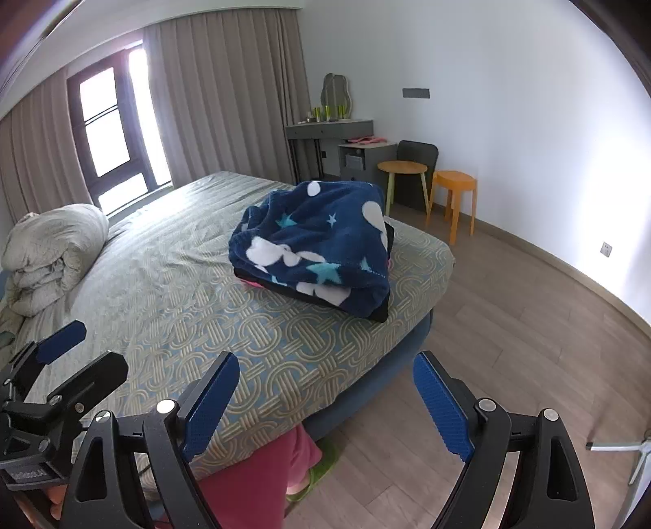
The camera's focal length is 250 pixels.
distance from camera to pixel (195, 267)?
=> 57.7 cm
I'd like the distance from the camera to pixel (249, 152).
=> 223.6 cm
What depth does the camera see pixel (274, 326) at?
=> 39.1 cm
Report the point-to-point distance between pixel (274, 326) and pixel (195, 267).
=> 32.9 cm
